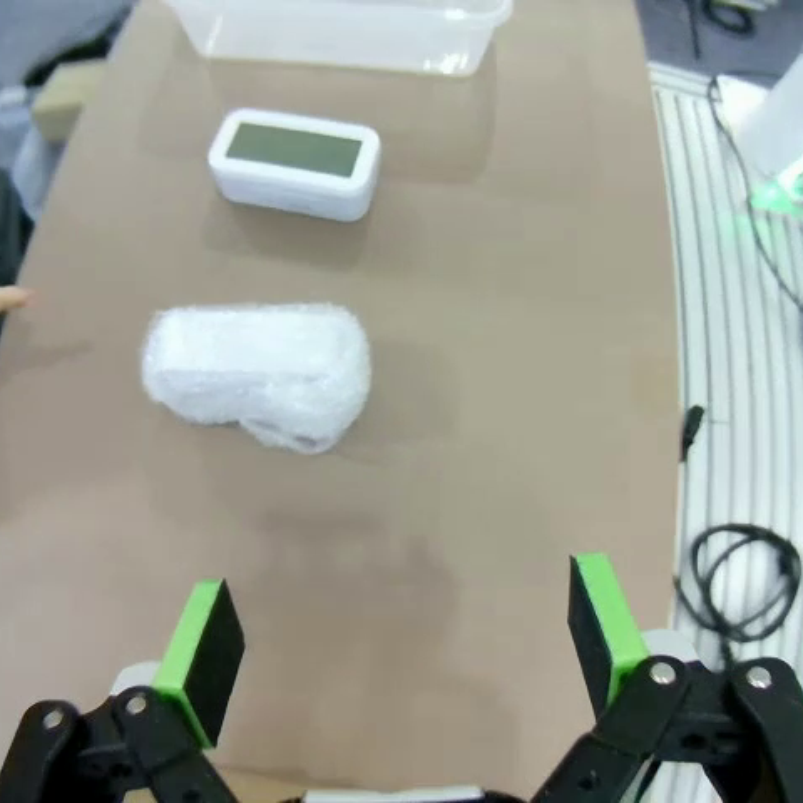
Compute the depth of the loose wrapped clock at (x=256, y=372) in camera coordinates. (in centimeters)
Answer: About 38.1 centimeters
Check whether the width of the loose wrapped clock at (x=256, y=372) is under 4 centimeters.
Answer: No
